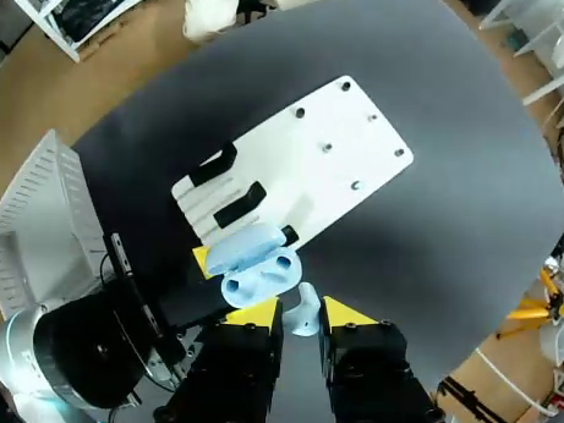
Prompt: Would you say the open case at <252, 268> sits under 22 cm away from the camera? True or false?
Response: True

